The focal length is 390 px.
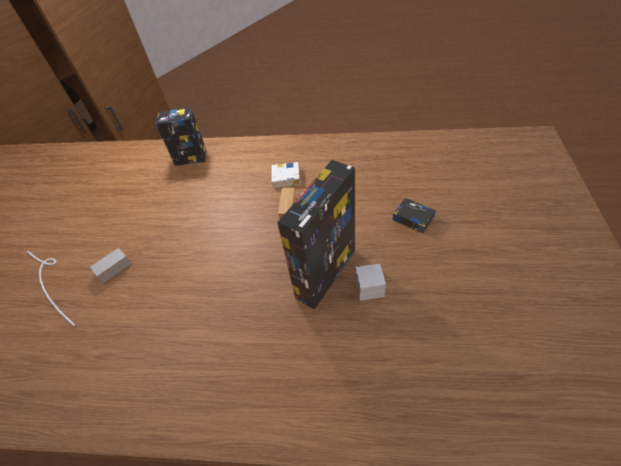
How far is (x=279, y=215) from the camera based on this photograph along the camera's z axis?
3.406ft

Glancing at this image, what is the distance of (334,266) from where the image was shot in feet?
2.907

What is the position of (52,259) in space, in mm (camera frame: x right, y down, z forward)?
(-687, 71, 1044)

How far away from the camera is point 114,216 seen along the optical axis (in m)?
1.135

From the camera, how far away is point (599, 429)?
0.684 m

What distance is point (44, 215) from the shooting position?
3.823ft

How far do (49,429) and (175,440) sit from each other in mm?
261

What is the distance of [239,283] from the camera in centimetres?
94.6

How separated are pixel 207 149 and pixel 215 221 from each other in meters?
0.338

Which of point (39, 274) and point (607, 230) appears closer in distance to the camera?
point (607, 230)

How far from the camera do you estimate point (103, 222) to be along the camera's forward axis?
3.680 feet

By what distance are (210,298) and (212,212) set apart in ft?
0.934

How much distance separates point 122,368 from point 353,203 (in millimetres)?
606

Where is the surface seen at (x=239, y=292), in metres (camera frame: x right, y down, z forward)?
(-0.169, 0.142, 0.930)

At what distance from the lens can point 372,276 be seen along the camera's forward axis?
2.823 feet

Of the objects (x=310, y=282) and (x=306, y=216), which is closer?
(x=306, y=216)

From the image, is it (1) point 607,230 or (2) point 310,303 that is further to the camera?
(1) point 607,230
